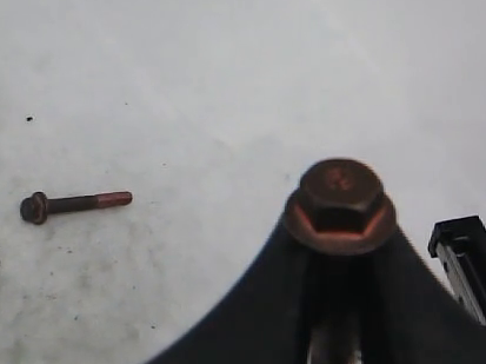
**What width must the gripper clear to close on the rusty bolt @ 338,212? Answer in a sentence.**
To fit around the rusty bolt @ 338,212, the fingers should spread 1.9 centimetres.

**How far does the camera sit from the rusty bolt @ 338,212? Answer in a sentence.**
The distance between the lens and the rusty bolt @ 338,212 is 9.5 centimetres.

